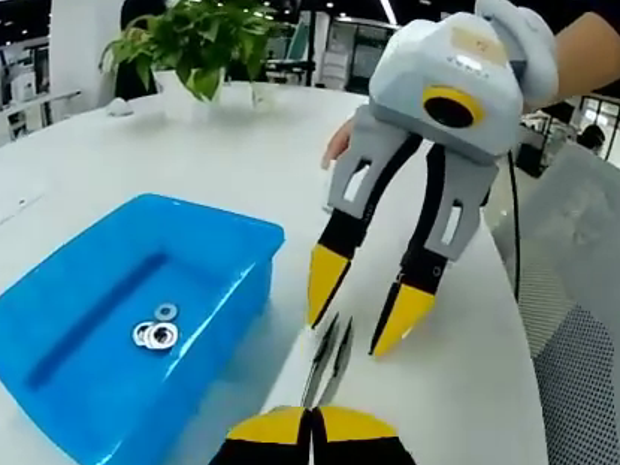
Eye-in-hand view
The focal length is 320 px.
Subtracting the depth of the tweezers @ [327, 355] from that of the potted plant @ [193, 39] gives 13.4 inches.
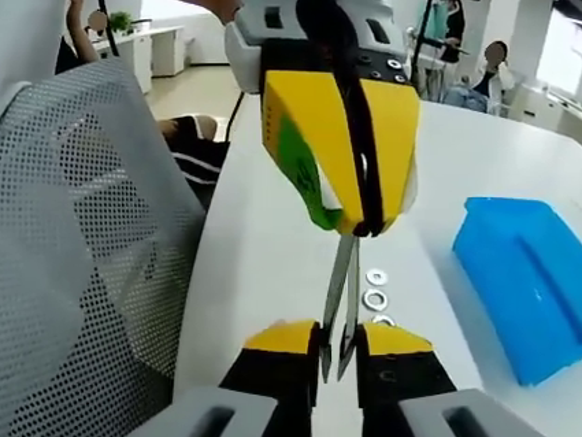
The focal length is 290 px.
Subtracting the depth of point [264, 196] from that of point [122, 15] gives 80.8 inches.
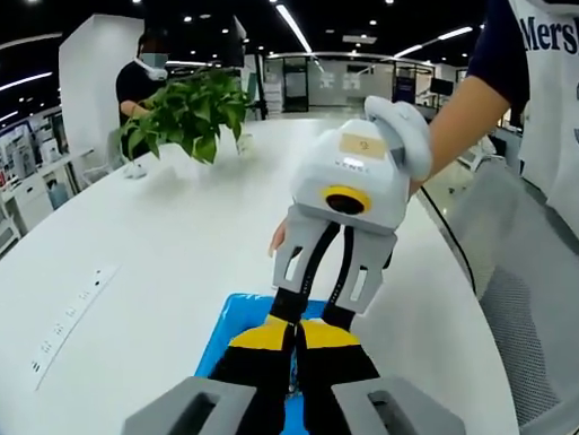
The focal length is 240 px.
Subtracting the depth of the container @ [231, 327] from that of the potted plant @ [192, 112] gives 11.5 inches.
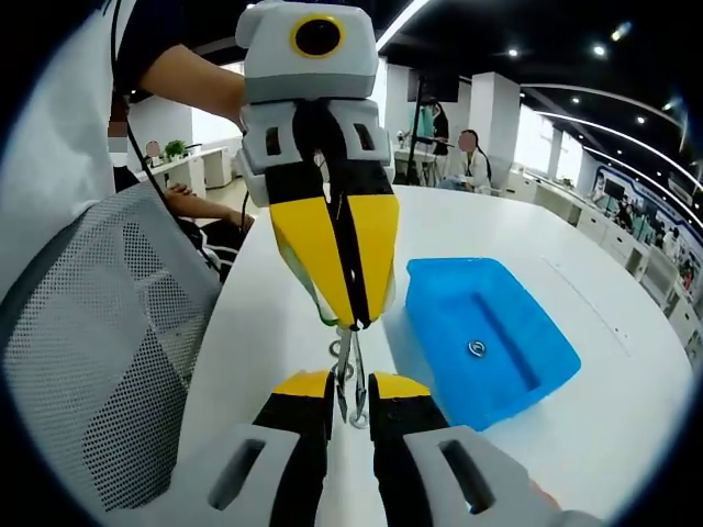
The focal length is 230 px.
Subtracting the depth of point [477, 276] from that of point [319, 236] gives -6.2 inches.
